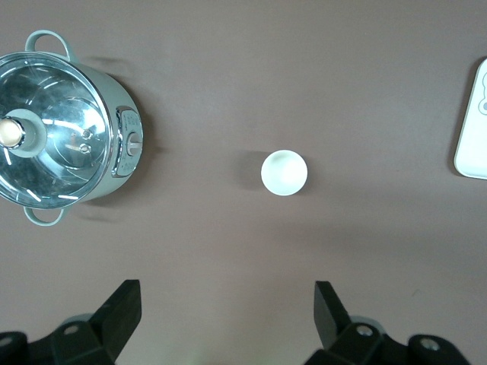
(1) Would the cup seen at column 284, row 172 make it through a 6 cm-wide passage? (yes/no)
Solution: No.
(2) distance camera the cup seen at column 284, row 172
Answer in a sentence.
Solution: The cup seen at column 284, row 172 lies at roughly 49.9 cm from the camera.
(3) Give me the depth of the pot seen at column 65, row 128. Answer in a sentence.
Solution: Seen from the camera, the pot seen at column 65, row 128 lies at a depth of 51.4 cm.
